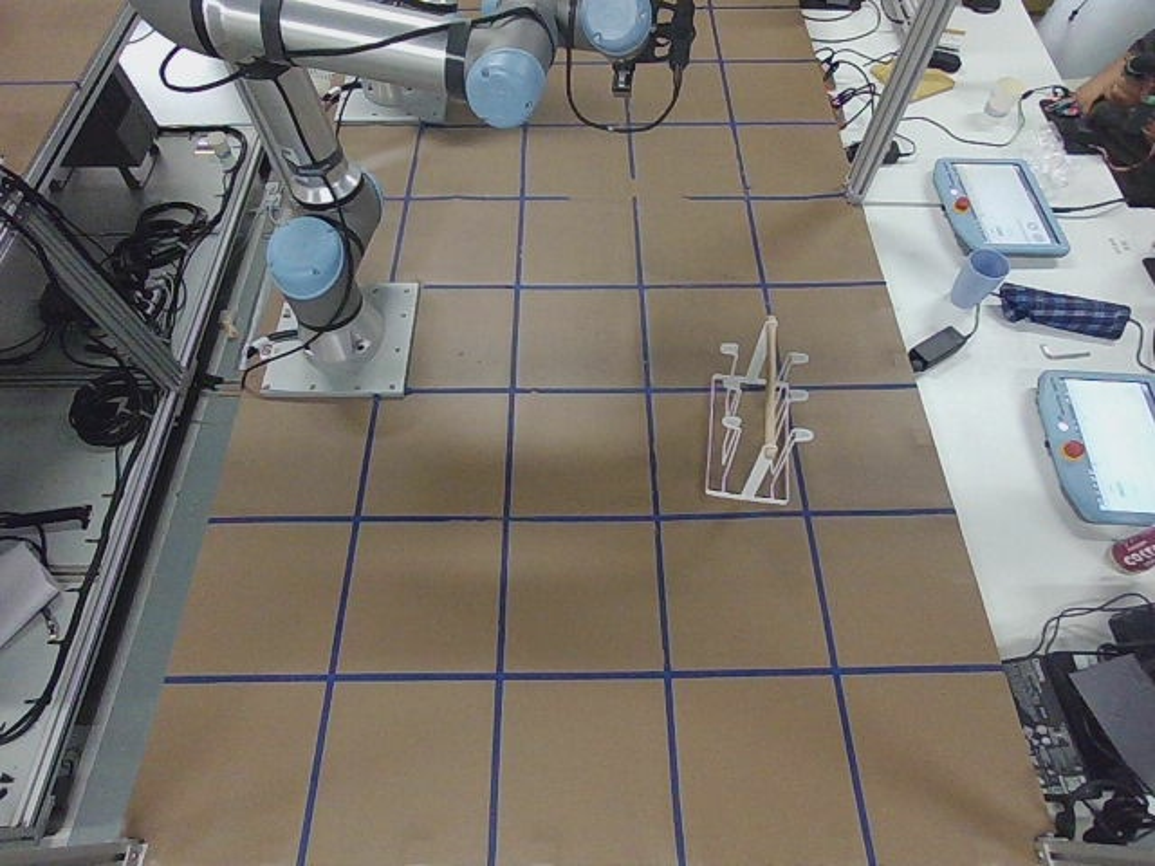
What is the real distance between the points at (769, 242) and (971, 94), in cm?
85.8
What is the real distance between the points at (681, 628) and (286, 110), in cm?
93.2
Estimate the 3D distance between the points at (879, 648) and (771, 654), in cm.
15.6
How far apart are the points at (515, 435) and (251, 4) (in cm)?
67.8
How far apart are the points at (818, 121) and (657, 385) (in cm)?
83.3
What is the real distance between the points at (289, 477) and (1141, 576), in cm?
140.1
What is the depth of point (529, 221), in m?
1.39
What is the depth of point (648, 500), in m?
1.07
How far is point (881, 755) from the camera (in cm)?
88.8
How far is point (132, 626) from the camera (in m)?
1.78
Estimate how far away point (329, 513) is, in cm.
106.5
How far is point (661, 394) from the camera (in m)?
1.17
